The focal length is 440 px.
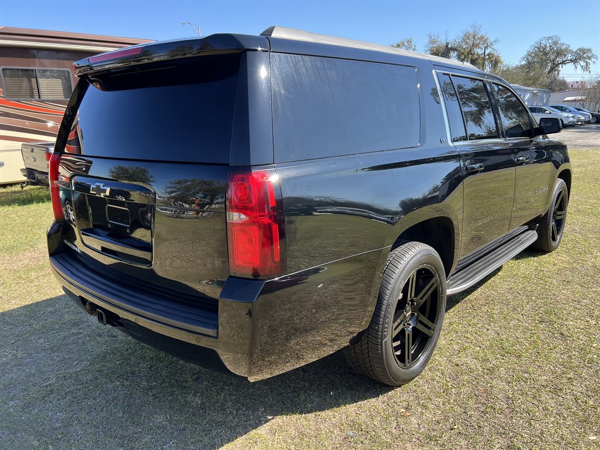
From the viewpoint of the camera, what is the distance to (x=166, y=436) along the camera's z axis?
7.64ft

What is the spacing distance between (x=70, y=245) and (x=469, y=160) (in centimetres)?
279

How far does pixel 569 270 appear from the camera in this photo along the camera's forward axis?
4.47 metres

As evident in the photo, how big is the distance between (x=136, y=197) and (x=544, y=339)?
9.70 ft

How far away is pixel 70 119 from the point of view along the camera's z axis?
2.86m

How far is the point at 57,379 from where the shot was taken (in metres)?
2.86

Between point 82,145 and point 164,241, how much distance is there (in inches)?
40.1

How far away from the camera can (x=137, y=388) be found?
108 inches

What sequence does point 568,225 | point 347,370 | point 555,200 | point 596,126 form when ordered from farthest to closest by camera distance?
point 596,126, point 568,225, point 555,200, point 347,370

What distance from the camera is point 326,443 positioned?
2.27 m

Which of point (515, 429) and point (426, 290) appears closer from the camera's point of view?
point (515, 429)

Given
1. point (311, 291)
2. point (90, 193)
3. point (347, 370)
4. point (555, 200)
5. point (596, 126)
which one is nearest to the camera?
point (311, 291)

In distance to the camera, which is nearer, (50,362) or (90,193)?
(90,193)

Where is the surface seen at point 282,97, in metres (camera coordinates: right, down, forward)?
(-0.08, -0.57, 1.96)

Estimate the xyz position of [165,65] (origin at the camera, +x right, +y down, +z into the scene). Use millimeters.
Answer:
(-659, -780, 2137)

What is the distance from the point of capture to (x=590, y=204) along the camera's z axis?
7.44 meters

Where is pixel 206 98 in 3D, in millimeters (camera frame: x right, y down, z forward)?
(-430, -581, 2004)

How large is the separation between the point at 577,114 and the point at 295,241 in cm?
3733

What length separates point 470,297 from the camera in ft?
12.9

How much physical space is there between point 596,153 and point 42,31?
1726cm

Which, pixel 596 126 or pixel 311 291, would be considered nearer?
pixel 311 291

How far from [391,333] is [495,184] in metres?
1.69

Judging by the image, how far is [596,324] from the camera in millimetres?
3359
